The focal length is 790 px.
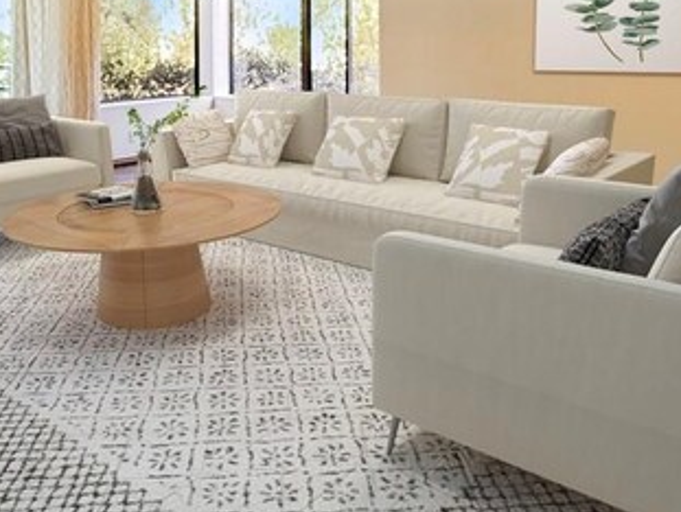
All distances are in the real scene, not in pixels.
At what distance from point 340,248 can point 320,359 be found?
48.9 inches

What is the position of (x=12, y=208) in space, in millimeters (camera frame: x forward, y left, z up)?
(4552, 1937, 280)

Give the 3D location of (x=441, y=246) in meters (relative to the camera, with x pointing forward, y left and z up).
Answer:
(2.07, -0.26, 0.03)

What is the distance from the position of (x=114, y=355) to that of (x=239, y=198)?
114 centimetres

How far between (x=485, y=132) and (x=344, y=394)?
1881mm

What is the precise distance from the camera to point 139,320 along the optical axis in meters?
3.37

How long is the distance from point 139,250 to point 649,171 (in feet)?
7.90

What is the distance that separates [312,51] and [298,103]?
2.43 metres

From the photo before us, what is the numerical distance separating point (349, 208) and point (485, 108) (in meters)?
0.97

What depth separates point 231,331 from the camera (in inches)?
132

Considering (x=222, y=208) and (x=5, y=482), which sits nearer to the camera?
(x=5, y=482)

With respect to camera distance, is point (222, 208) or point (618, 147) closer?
point (222, 208)

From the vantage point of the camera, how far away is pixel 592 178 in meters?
3.39

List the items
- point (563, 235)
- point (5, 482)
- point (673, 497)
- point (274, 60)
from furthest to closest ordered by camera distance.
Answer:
point (274, 60)
point (563, 235)
point (5, 482)
point (673, 497)

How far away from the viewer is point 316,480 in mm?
2265

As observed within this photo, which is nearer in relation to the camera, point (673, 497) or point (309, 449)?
point (673, 497)

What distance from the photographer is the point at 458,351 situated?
209 centimetres

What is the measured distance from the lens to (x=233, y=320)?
3472mm

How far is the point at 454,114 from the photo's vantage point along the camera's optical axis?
176 inches

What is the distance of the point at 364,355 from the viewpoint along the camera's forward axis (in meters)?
3.13

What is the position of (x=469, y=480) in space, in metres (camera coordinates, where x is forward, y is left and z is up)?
(2.28, -0.36, -0.63)

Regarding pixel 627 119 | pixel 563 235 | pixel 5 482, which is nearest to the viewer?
pixel 5 482

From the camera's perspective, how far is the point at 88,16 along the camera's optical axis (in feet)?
21.2
